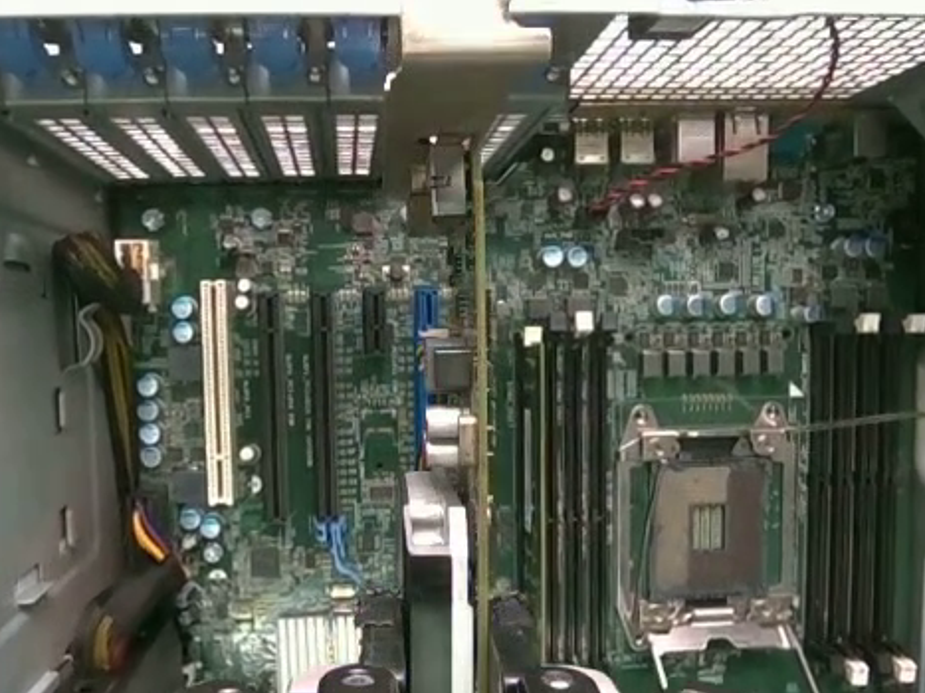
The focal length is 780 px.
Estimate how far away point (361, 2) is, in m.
0.157
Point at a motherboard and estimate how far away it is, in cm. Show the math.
Pixel: (700, 331)
Opposite edges: (139, 439), (910, 439)
Size in the image = 910 − 139 = 771 px
True size ≈ 31.7 cm
Depth = focal length × true size ÷ size in the image = 780 × 31.7 ÷ 771 = 32.1 cm
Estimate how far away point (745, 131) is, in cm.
28.5
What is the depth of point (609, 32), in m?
0.210
